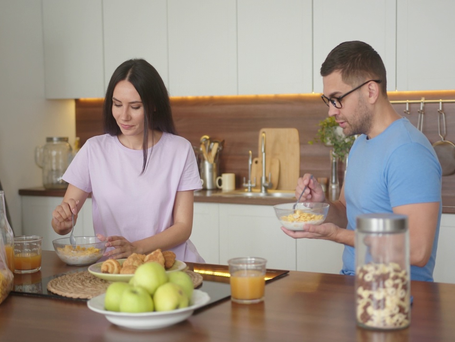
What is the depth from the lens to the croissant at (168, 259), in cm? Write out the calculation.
Edges: (167, 250), (167, 269)
Physical span across the view ≈ 5.2 cm
Apparent span = 269 - 250 = 19 px
Focal length ≈ 600 px
Depth = focal length · physical span / apparent span = 600 · 5.2 / 19 = 164.2 cm
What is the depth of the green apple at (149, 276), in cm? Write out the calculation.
Edges: (134, 285), (158, 263)
Physical span across the view ≈ 6.8 cm
Apparent span = √((158 - 134)² + (285 - 263)²) = 33 px
Depth = focal length · physical span / apparent span = 600 · 6.8 / 33 = 123.6 cm
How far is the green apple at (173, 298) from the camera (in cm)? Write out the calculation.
Edges: (152, 298), (188, 298)
Physical span across the view ≈ 7.2 cm
Apparent span = 188 - 152 = 36 px
Depth = focal length · physical span / apparent span = 600 · 7.2 / 36 = 120.0 cm
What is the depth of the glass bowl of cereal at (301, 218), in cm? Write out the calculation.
Edges: (274, 210), (329, 207)
Physical span across the view ≈ 16.0 cm
Apparent span = √((329 - 274)² + (210 - 207)²) = 55 px
Depth = focal length · physical span / apparent span = 600 · 16.0 / 55 = 174.5 cm
